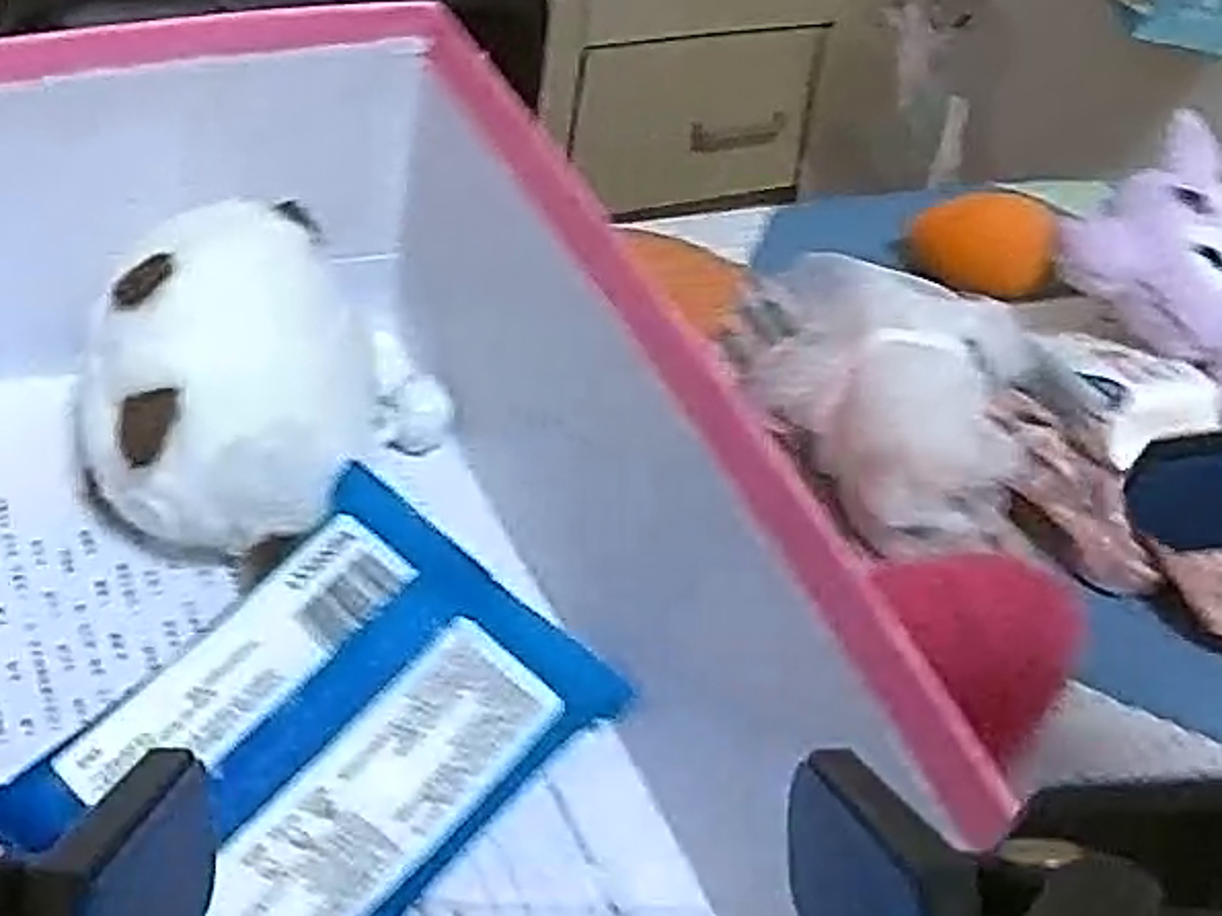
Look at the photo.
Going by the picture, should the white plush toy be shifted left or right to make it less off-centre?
right
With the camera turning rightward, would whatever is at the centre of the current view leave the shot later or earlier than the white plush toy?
later
